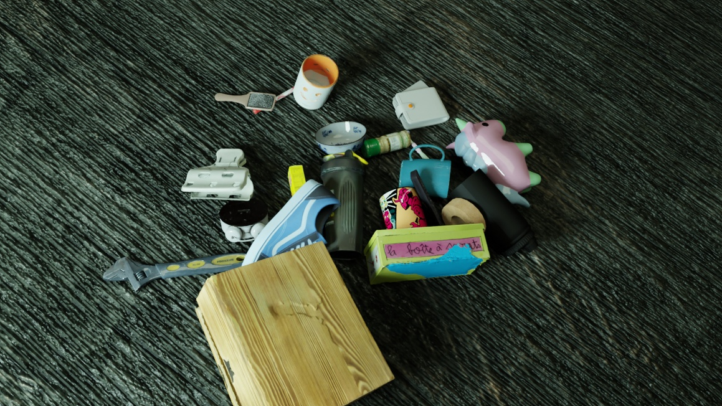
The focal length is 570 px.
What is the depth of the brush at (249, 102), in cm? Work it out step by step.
Edges: (214, 97), (275, 103)
True size across the line of sight ~ 13.6 cm
Apparent size = sqrt((275 - 214)**2 + (103 - 97)**2) = 61 px
Distance = focal length * true size / apparent size = 570 * 13.6 / 61 = 127.1 cm
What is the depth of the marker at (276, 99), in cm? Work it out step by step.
Edges: (253, 112), (293, 89)
True size across the line of sight ~ 10.6 cm
Apparent size = sqrt((293 - 253)**2 + (112 - 89)**2) = 46 px
Distance = focal length * true size / apparent size = 570 * 10.6 / 46 = 131.3 cm
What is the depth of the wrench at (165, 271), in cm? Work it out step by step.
Edges: (105, 271), (241, 265)
True size across the line of sight ~ 25.8 cm
Apparent size = sqrt((241 - 105)**2 + (271 - 265)**2) = 136 px
Distance = focal length * true size / apparent size = 570 * 25.8 / 136 = 108.1 cm
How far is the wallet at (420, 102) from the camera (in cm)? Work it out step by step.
Edges: (418, 81), (440, 123)
True size across the line of sight ~ 11.2 cm
Apparent size = sqrt((440 - 418)**2 + (123 - 81)**2) = 47 px
Distance = focal length * true size / apparent size = 570 * 11.2 / 47 = 135.8 cm
